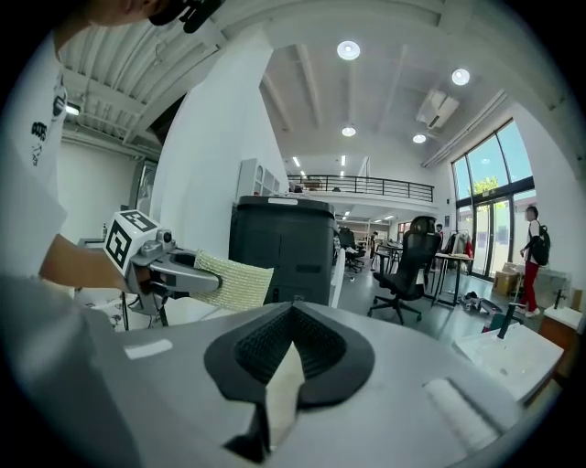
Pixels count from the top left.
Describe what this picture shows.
A fisheye view of a bright, high-ceilinged workspace shows a gripper marked with black-and-white tags beside a pale green textured cloth, with a large black container, an office chair, desks and a person near tall windows behind.
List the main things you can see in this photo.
Grippers, pale green cloth, black bin-like container, office chair, desks, railing, windows, people.
Not the pixel distance, the real one: how far is the surface at column 179, row 207 from the point at column 237, row 283?
411 mm
Which of the surface at column 179, row 207 and the surface at column 169, row 270 is the camera farther from?
the surface at column 179, row 207
Of the point at column 237, row 283 and the surface at column 363, row 182, which lies nearer to the camera?
the point at column 237, row 283
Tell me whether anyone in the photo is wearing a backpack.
Yes, the person standing on the right has a dark backpack on.
Is the surface at column 218, row 281 more distant from the camera than 300 mm?
no
